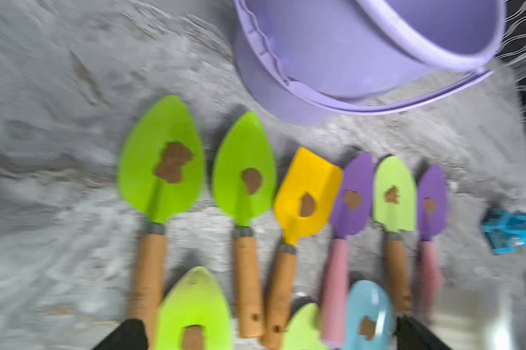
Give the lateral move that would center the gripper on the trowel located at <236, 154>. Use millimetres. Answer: left by 38 mm
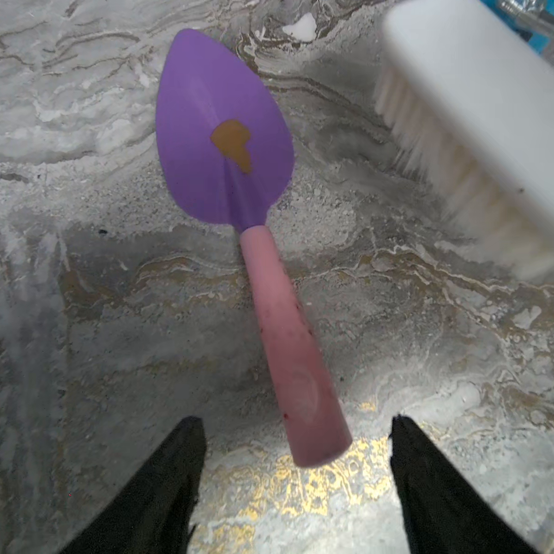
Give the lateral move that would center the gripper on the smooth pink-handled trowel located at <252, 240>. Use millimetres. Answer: left by 24 mm
